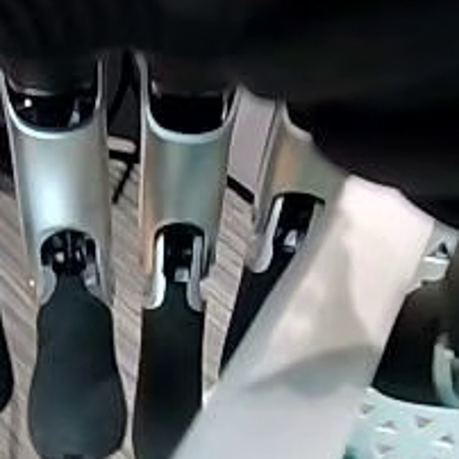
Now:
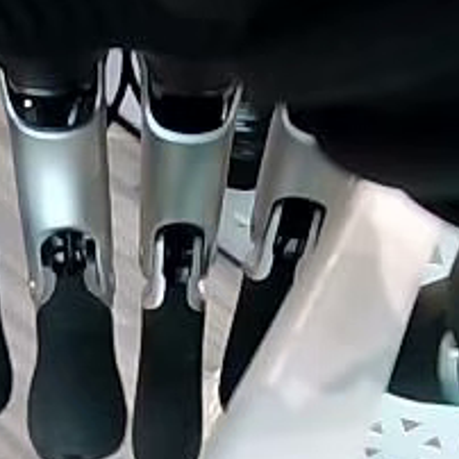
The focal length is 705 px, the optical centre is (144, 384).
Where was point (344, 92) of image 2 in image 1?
on the gripper
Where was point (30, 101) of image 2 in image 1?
on the gripper
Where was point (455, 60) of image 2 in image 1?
on the gripper
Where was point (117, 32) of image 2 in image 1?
on the gripper
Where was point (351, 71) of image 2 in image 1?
on the gripper
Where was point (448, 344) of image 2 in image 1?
on the gripper
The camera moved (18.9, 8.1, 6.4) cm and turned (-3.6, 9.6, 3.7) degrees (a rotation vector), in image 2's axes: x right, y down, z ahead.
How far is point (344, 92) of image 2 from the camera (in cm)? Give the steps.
Match in image 1: it moves with the camera, so can't triangulate
Estimated depth ≈ 6.2 cm
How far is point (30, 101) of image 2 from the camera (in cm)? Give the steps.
Match in image 1: it moves with the camera, so can't triangulate
Estimated depth ≈ 10.8 cm
